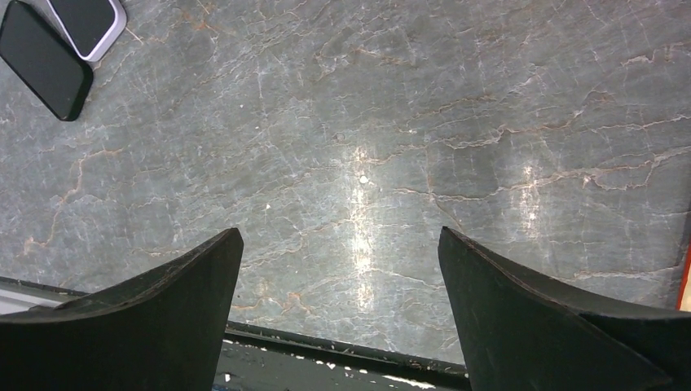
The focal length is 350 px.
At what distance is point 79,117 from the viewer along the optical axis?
412 mm

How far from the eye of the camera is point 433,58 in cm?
26.0

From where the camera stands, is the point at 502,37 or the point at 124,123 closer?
the point at 502,37

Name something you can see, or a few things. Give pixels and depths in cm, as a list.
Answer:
- flat black slab (44, 59): 40.3 cm
- case (85, 18): 37.0 cm

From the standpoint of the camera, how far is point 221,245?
0.409 ft

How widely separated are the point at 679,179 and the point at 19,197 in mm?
707

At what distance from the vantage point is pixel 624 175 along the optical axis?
22.7cm

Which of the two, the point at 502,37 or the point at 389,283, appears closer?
the point at 502,37

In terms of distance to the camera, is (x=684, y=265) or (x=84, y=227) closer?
(x=684, y=265)

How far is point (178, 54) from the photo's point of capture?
1.135 feet

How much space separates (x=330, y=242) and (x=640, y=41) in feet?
0.844

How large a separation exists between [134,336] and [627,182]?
279mm

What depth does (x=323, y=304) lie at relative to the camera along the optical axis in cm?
32.4

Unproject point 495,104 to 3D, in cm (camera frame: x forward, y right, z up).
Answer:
(24.9, 10.8, 6.5)

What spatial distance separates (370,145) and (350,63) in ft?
0.222

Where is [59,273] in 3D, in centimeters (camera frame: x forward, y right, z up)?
(46.9, -38.5, -10.4)

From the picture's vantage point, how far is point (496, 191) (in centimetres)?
25.7

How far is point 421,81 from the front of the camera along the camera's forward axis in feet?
0.871
